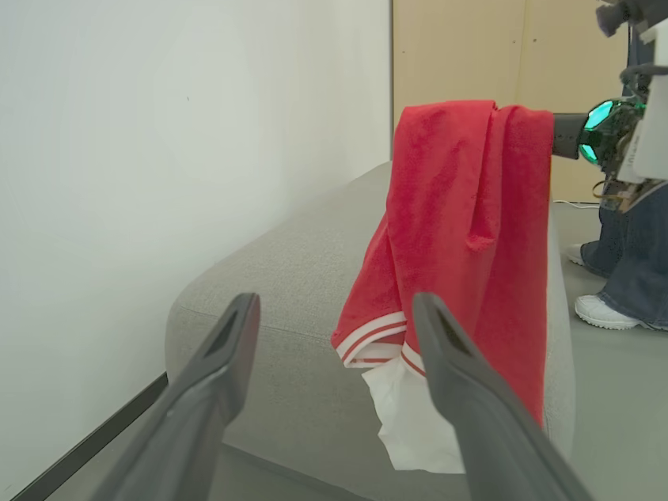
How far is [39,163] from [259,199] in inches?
21.65

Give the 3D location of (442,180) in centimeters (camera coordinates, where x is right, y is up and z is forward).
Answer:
(6.8, 4.4, 24.1)

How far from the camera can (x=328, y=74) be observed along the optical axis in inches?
51.47

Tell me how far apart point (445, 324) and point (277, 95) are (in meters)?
1.095

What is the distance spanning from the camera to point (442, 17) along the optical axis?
1.718m

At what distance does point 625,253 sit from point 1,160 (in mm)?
1208

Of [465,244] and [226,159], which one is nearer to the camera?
[465,244]

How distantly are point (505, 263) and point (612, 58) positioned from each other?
1.906 meters

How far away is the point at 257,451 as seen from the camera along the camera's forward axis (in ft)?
1.744

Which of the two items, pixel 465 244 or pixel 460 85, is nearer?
pixel 465 244

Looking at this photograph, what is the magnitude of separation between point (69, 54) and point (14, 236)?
289mm

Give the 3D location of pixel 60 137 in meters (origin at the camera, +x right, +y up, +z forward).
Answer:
(-0.426, 0.176, 0.593)

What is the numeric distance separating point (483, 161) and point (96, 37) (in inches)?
26.61

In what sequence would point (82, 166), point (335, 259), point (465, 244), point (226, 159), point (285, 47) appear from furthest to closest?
point (285, 47) > point (226, 159) > point (82, 166) > point (335, 259) > point (465, 244)

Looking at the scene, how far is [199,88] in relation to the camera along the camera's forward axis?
0.819m

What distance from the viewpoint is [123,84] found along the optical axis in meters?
0.670

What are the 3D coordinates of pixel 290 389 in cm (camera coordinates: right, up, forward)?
(-5.2, -16.5, 45.9)

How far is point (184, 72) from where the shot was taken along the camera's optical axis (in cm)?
77.5

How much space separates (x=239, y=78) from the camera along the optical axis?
3.042 ft

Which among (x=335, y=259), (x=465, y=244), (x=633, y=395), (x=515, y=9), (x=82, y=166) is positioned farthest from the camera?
(x=515, y=9)

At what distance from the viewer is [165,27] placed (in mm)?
721

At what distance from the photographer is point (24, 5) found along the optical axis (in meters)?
0.515

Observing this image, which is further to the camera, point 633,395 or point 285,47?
point 285,47
